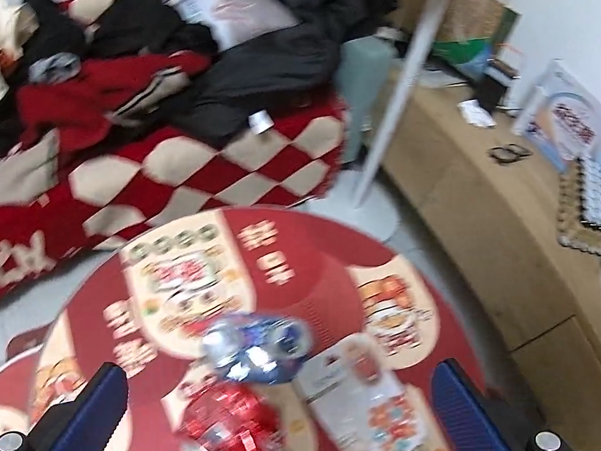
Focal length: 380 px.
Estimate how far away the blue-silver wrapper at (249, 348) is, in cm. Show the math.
True size ≈ 12.5 cm
Opposite edges: (201, 345), (310, 352)
Apparent size = √((310 − 201)² + (352 − 345)²) = 109 px
Depth = focal length × true size / apparent size = 380 × 12.5 / 109 = 43.6 cm
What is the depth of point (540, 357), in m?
0.67
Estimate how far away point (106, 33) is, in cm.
80.2
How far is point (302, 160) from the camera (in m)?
0.94
